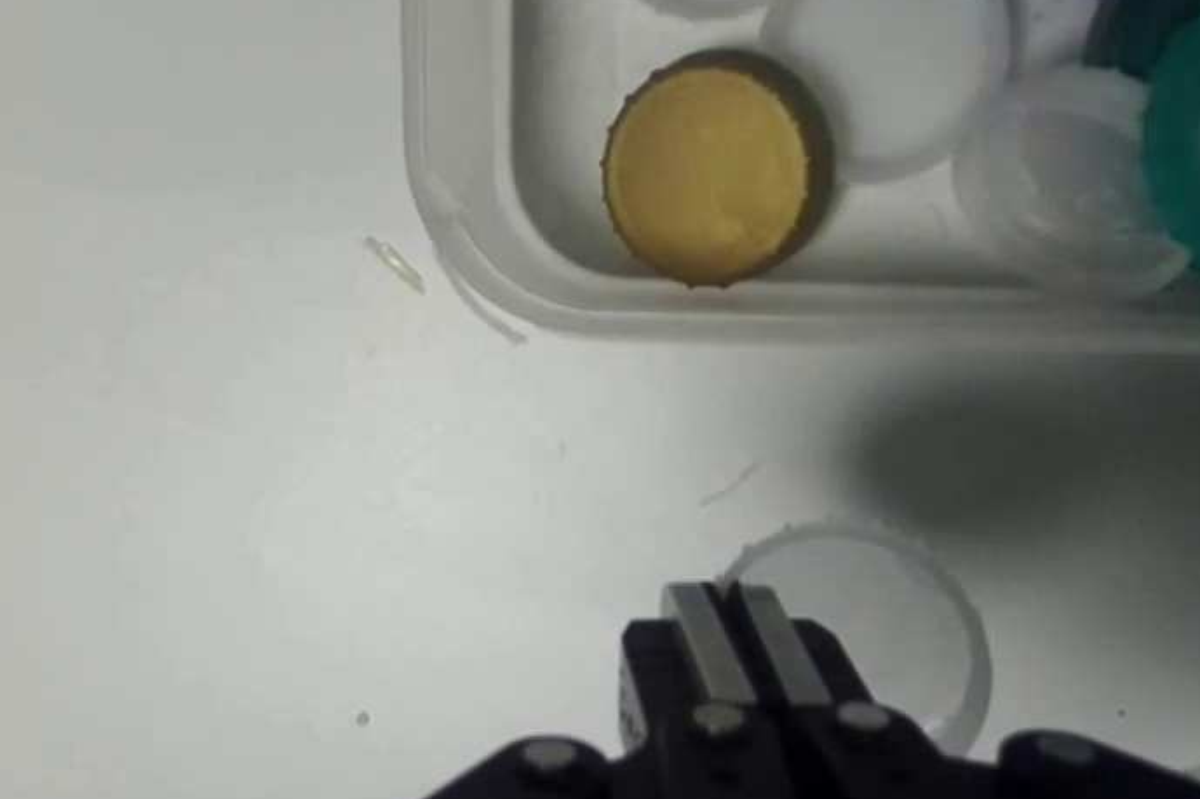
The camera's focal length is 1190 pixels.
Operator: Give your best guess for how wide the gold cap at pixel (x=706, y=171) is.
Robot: 39 mm
